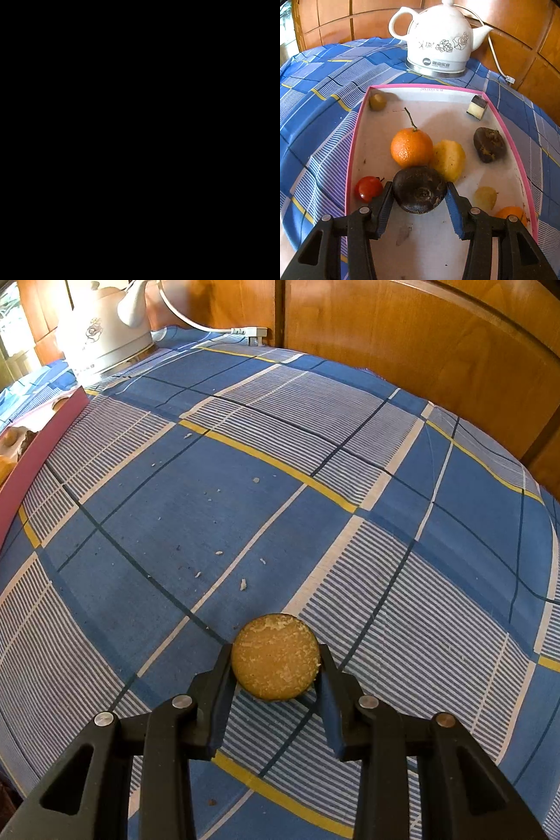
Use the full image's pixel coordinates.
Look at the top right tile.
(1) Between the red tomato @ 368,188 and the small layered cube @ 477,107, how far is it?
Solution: 169 mm.
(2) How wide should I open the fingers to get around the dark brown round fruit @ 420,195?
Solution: 44 mm.
